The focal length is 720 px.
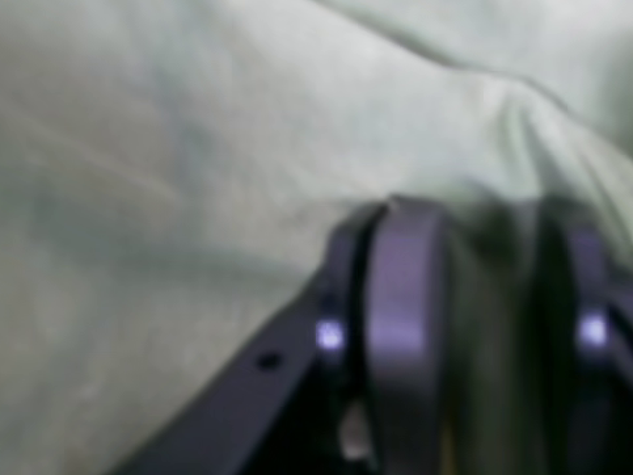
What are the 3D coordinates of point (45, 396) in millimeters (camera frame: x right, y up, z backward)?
(-43, -26, -128)

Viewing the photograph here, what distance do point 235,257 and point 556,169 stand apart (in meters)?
0.053

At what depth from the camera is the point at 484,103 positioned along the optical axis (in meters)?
0.109

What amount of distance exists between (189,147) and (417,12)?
1.67 inches

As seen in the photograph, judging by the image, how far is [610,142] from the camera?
107 millimetres

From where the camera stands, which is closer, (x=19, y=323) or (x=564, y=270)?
(x=564, y=270)

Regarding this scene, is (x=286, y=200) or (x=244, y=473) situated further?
(x=286, y=200)

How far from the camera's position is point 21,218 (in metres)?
0.135

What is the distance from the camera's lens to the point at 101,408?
12.4 cm

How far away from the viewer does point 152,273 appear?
5.01 inches

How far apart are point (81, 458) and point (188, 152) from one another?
52mm

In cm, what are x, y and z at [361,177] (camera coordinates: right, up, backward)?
(0.8, 0.9, -11.5)

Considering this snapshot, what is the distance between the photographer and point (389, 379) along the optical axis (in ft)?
0.293

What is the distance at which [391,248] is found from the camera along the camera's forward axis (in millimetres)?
94

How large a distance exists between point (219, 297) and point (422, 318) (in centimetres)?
4.4

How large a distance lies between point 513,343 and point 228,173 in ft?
0.173

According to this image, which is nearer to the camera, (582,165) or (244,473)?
(244,473)

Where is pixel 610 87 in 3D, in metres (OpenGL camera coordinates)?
(0.046, 0.024, -0.108)

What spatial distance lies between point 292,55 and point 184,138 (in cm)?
2.2

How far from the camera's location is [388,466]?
9.5cm

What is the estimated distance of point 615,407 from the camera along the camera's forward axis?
81mm
